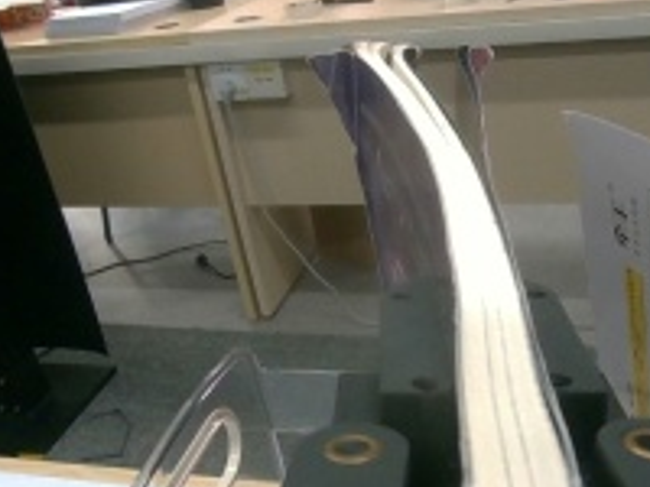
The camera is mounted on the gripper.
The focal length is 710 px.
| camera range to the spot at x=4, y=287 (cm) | 156.7 |
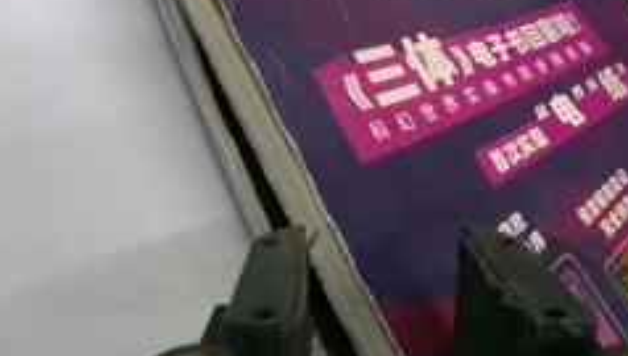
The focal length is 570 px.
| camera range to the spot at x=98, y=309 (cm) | 11.0 |
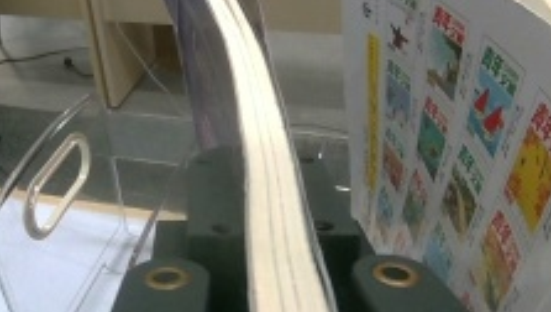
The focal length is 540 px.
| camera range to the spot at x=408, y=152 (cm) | 24.5 |
